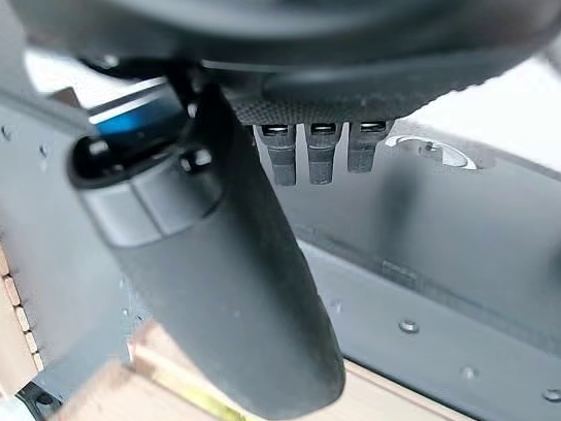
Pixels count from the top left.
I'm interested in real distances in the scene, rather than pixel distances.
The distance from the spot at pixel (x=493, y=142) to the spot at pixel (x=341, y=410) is 49 centimetres.
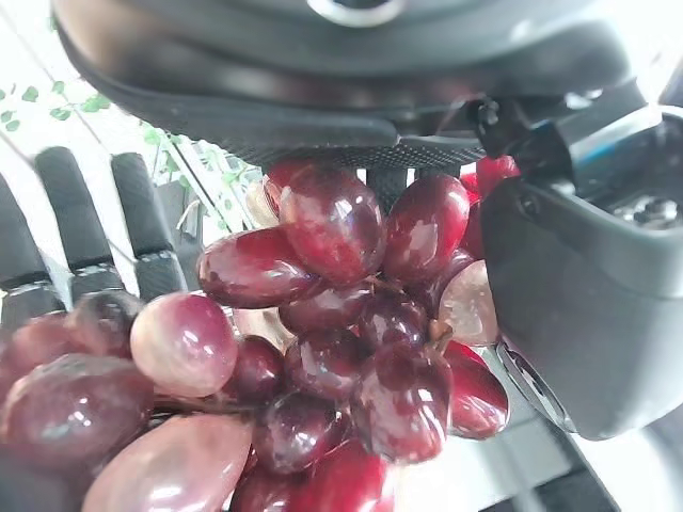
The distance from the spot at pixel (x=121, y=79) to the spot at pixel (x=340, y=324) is 6 centimetres.
